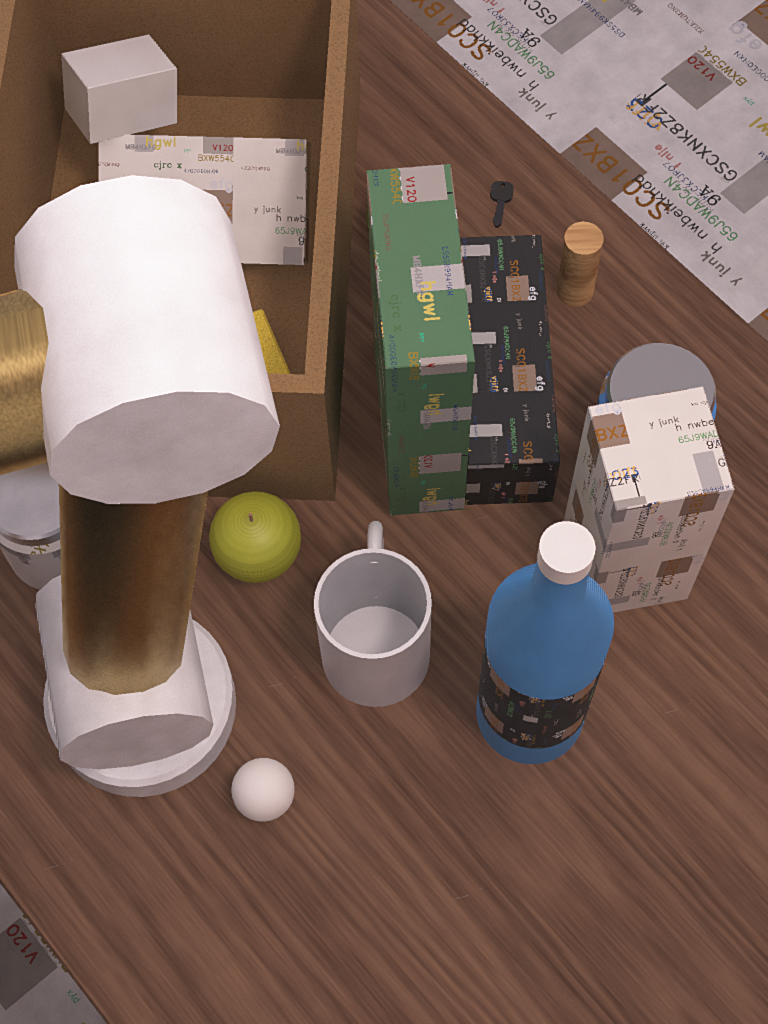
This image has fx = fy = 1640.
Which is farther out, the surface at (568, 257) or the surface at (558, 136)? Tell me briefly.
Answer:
That's the surface at (558, 136).
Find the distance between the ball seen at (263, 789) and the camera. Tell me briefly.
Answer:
1.09 m or so.
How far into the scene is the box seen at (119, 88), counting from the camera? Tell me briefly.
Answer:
Its depth is about 1.23 m.
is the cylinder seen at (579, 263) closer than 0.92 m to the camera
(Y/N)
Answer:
N
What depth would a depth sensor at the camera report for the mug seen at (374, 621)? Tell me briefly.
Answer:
1.18 m.
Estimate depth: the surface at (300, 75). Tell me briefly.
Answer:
I'd estimate 1.34 m.
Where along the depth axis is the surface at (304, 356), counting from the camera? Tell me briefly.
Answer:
It's 1.27 m away.
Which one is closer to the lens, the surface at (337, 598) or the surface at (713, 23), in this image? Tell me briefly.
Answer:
The surface at (337, 598), by the look of it.
